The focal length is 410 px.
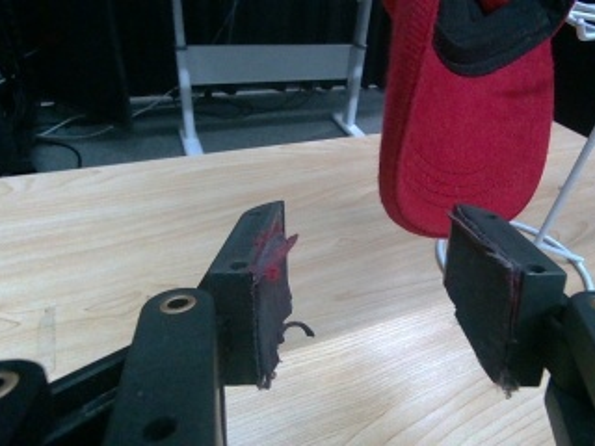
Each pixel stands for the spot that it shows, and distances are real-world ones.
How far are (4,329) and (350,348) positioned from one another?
22.4 centimetres

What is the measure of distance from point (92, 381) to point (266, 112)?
208.6cm

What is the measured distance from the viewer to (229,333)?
0.252 feet

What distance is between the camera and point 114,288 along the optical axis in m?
0.30

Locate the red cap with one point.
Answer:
(465, 121)

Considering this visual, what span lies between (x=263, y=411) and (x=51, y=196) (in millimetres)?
289

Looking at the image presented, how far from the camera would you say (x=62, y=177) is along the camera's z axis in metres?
0.41

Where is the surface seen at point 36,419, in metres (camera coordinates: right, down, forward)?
(-0.033, 0.025, 0.053)

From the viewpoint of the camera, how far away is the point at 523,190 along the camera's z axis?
192 millimetres

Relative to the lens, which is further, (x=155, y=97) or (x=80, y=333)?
(x=155, y=97)

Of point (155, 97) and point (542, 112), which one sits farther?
point (155, 97)

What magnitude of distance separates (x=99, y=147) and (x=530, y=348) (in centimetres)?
184.8

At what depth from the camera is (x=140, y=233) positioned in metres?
0.36

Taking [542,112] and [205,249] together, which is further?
[205,249]

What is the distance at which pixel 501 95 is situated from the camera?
178mm

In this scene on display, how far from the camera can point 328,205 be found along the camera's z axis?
1.333 feet

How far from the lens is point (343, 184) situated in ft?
1.45

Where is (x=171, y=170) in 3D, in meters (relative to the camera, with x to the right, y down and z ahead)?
(-0.132, -0.056, 0.441)
